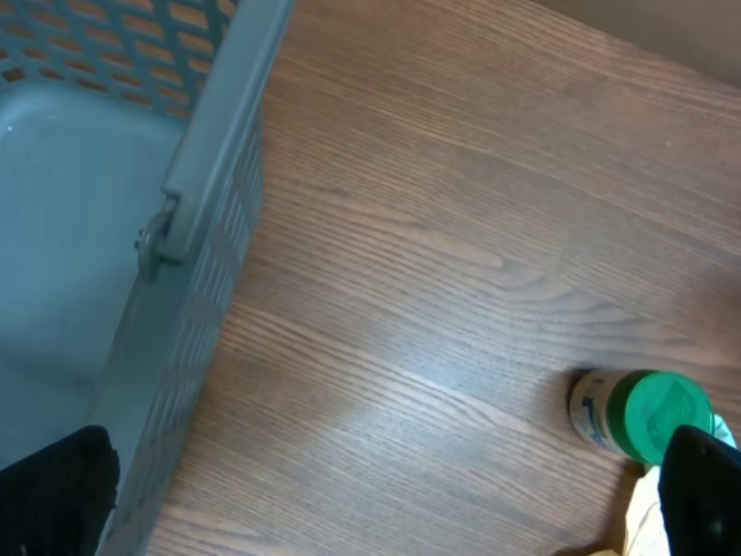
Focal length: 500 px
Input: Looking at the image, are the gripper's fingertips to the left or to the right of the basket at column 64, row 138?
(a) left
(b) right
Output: b
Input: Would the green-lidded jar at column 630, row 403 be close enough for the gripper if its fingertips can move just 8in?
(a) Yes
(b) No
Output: b
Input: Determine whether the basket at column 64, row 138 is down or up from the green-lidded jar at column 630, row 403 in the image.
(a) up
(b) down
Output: a
